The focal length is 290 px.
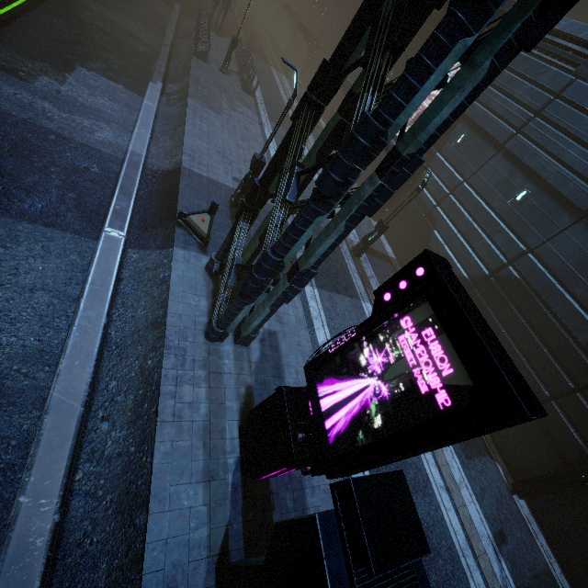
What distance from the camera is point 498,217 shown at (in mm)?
15875

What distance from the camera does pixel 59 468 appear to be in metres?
5.47

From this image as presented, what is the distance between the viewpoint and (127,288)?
9.04m

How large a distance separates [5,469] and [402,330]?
7.71 meters

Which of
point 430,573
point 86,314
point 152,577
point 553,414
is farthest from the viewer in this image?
point 553,414

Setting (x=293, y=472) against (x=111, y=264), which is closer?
(x=293, y=472)

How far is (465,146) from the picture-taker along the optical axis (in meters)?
18.2

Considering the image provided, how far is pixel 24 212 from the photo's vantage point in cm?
876

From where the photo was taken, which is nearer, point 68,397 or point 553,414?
point 68,397

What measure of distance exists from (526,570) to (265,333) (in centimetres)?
1204

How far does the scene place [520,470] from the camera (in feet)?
41.6

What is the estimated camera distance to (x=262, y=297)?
35.1 feet

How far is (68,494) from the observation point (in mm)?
5824

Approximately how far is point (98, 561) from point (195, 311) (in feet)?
18.2

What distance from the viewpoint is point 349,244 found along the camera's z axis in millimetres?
17547

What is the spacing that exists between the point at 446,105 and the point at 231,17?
49910mm

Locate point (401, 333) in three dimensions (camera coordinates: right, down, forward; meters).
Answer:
(1.58, 0.57, 4.30)

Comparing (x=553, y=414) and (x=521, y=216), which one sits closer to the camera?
(x=553, y=414)

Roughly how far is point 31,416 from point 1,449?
68 centimetres

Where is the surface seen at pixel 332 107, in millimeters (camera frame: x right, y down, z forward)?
(4239, -20787, 32688)

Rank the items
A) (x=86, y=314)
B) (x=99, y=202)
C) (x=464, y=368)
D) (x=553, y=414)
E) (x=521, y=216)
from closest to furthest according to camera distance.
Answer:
(x=464, y=368)
(x=86, y=314)
(x=99, y=202)
(x=553, y=414)
(x=521, y=216)

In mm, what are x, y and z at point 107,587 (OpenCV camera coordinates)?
(-3246, 5121, 5129)

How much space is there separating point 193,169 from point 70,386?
10.1m
